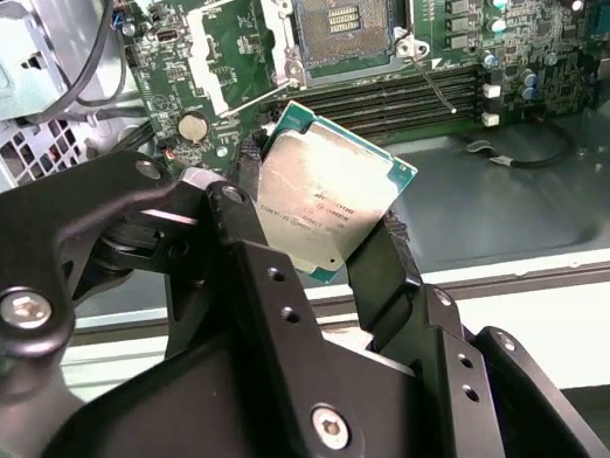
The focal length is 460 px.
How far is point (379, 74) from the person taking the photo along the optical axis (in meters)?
0.30

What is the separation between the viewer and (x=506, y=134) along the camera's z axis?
0.32 meters

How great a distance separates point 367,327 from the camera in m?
0.14

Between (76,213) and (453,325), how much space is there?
0.09 metres

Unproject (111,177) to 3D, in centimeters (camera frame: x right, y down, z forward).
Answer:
(-4.0, -1.1, 9.5)

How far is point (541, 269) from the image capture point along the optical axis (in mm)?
213

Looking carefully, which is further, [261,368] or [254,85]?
[254,85]

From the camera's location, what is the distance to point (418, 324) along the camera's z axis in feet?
0.37

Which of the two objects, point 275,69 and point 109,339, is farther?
point 275,69

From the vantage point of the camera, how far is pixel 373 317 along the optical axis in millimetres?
137

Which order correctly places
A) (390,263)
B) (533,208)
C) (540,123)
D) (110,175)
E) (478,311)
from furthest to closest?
(540,123), (533,208), (478,311), (390,263), (110,175)

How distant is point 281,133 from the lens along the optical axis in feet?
0.45

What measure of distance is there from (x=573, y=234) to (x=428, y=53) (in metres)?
0.14

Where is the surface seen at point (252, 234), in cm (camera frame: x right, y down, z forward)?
(-1.1, 0.1, 10.2)

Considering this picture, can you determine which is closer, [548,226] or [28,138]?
[548,226]

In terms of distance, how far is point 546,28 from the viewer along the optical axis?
29.2 cm

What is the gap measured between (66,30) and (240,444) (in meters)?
0.32

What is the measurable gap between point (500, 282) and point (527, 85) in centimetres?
15.9

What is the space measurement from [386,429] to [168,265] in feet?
0.20

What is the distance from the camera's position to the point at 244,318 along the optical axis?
0.08m

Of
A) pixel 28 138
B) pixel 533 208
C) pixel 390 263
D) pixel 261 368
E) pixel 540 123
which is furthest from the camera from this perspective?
pixel 540 123

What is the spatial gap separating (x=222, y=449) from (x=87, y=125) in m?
0.34

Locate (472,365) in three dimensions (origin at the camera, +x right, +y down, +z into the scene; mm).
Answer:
(35, 28, 98)
